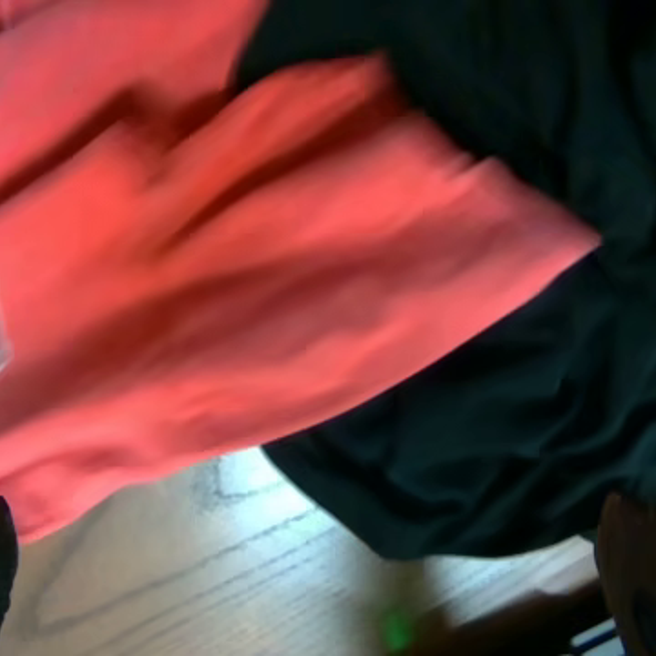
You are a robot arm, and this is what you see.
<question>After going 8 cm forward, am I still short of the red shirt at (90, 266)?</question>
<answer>Yes</answer>
